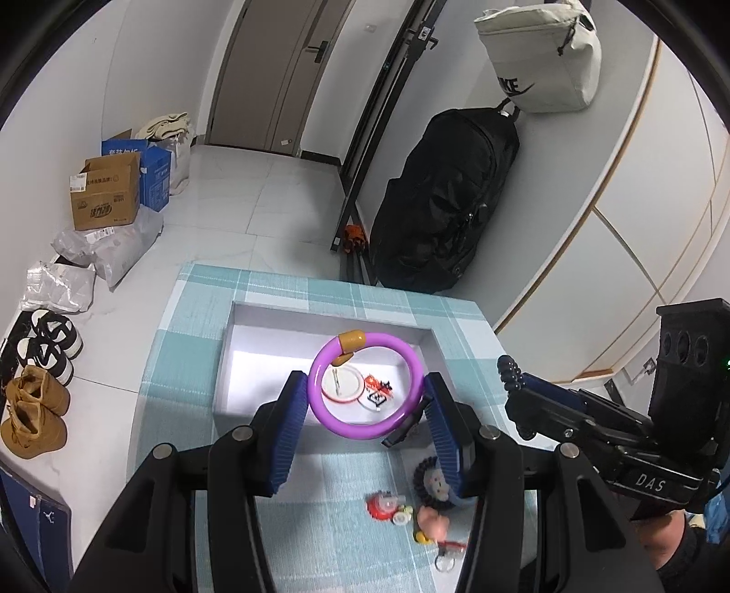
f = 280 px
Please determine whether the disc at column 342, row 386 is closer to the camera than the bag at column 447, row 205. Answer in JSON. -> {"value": true}
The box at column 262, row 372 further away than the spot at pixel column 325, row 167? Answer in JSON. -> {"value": false}
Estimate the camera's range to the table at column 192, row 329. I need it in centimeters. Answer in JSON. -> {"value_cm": 23.5}
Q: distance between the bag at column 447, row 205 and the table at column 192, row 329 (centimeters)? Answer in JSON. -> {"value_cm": 44.9}
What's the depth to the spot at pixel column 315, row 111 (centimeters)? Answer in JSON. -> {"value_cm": 185.9}
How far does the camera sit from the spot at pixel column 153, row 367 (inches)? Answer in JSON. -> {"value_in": 7.4}
